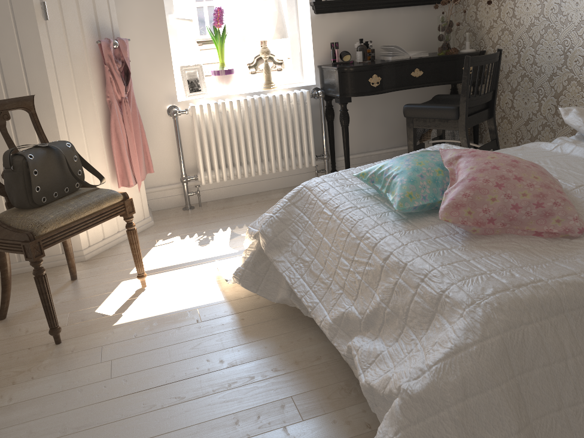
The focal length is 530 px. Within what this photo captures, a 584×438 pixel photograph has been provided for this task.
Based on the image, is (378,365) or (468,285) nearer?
(468,285)

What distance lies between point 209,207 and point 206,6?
136cm

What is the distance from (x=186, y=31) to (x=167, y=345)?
2.28m

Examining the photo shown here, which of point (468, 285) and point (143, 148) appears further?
point (143, 148)

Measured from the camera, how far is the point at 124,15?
3087 mm

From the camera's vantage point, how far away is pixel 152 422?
1613mm

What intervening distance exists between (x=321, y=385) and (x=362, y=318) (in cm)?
37

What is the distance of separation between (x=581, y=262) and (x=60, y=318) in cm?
195

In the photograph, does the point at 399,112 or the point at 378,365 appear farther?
the point at 399,112

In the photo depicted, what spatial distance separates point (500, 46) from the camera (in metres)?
3.37

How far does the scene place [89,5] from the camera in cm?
265

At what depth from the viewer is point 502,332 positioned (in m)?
1.05

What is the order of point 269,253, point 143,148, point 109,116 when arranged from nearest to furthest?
point 269,253, point 109,116, point 143,148

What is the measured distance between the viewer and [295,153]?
3.60 metres

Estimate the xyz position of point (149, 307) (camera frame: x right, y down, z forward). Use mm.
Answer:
(-597, 367, 2267)

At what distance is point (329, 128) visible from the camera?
144 inches

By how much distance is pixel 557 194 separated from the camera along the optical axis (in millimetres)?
1364

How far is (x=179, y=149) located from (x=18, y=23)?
1199mm

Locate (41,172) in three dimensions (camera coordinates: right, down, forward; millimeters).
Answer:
(-982, -184, 2062)

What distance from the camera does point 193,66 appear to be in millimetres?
3374

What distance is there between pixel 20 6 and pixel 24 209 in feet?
3.30

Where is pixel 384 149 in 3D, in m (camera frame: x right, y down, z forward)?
(0.69, -0.51, 3.89)

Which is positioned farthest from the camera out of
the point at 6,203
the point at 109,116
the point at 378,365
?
the point at 109,116
